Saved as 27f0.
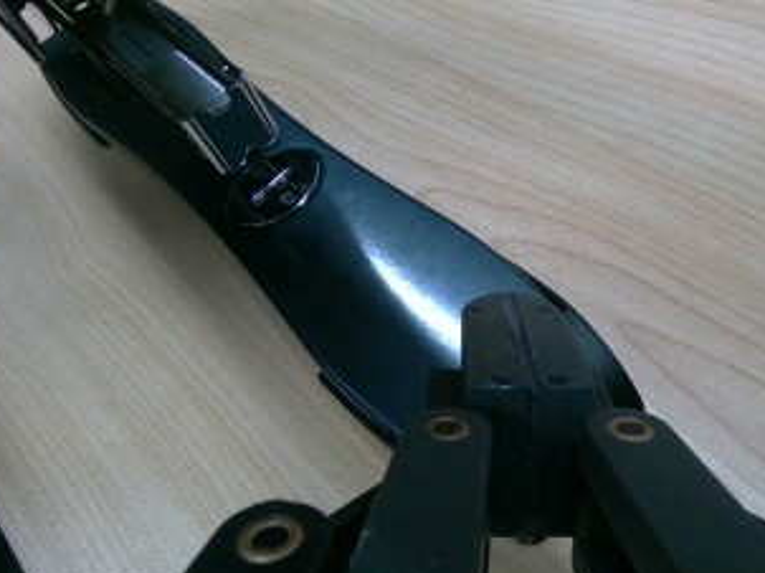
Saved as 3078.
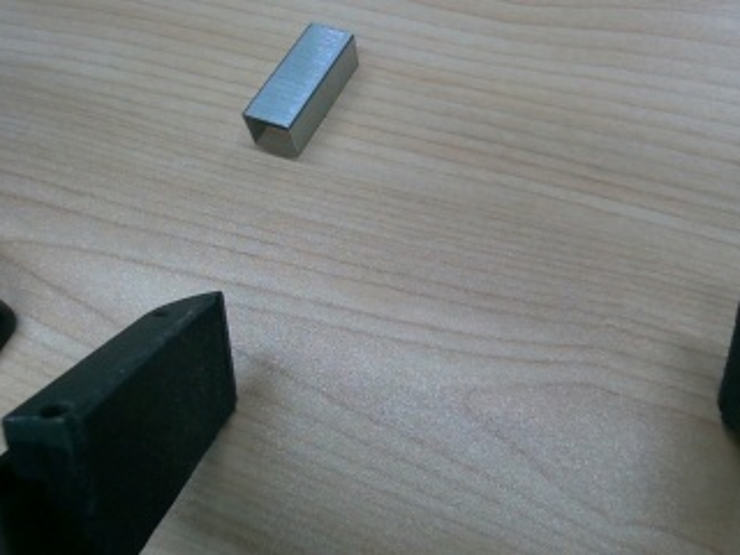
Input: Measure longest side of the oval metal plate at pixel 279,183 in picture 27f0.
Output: 27 mm
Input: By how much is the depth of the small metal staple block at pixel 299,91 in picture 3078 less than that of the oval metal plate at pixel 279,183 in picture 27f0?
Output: 28 mm
